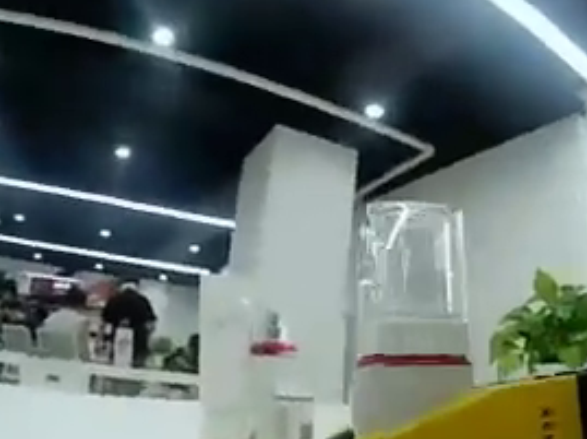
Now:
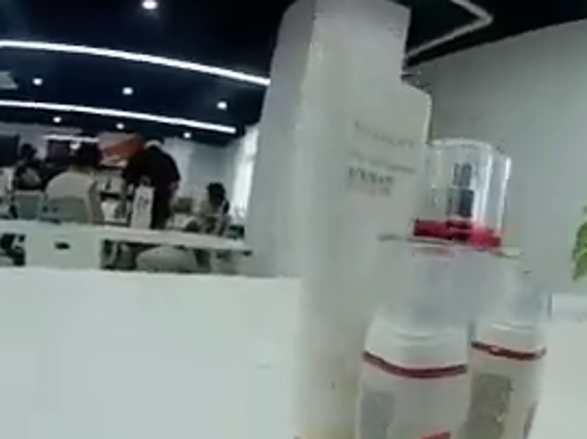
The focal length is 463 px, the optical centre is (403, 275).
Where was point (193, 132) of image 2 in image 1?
[167, 274]
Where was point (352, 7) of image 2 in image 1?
[304, 151]
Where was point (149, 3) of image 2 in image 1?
[123, 151]
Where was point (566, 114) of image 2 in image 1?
[506, 231]
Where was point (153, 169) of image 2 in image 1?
[132, 311]
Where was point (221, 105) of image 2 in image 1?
[193, 249]
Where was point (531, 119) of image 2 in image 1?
[475, 240]
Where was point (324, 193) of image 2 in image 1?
[208, 331]
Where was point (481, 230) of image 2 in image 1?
[282, 343]
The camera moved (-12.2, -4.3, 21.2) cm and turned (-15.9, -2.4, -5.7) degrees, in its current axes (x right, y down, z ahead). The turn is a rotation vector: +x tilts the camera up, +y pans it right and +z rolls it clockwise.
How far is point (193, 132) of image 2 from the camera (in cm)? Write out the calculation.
Same point in image 1: (167, 274)
Lens distortion: too large to triangulate
Depth by eye: about 455.6 cm
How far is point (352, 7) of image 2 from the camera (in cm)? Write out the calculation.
Same point in image 1: (304, 151)
Lens distortion: too large to triangulate
Depth by eye: about 251.4 cm
